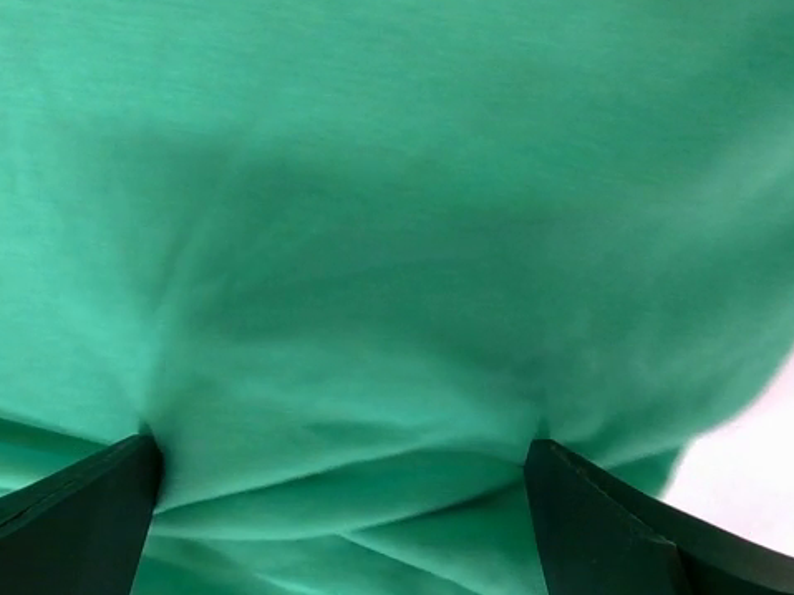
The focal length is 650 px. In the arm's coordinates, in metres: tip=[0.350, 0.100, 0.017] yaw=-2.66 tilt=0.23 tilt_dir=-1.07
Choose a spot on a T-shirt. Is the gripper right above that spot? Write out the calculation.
T-shirt: pixel (357, 236)
Where the gripper would land: (340, 451)
Offset right in the image ≈ 0.005 m
Offset up in the image ≈ 0.055 m
Image right, in the arm's axes = (cos(yaw), sin(yaw)) = (cos(-2.66), sin(-2.66)) = (-0.886, -0.463)
Image up, in the arm's axes = (-sin(yaw), cos(yaw)) = (0.463, -0.886)
Move = offset right · image right + offset up · image up = 0.005 · (-0.886, -0.463) + 0.055 · (0.463, -0.886) = (0.021, -0.051) m
Target = tip + move = (0.350, 0.100) + (0.021, -0.051) = (0.371, 0.049) m
Length of the move = √(0.021² + (-0.051)²) = 0.055 m
Lined up (within 0.02 m)? 0.055 ≥ 0.02, so no
